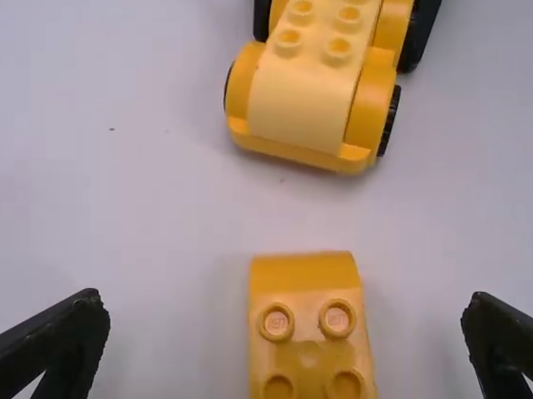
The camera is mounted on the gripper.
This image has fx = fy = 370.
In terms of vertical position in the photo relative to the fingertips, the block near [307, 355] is further down.
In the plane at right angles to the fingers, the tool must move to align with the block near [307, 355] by 1 cm to the right and 1 cm down.
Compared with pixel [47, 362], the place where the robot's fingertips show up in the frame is higher.
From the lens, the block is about 9 cm away.
